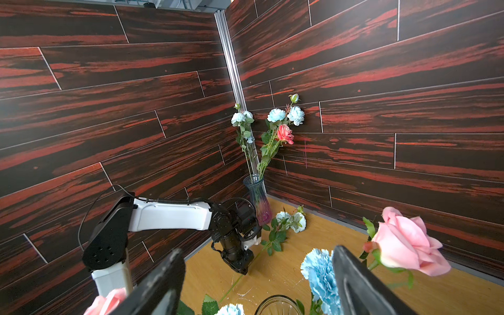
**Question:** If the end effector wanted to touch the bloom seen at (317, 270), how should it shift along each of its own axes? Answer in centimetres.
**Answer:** 8 cm to the right / 13 cm down / 8 cm forward

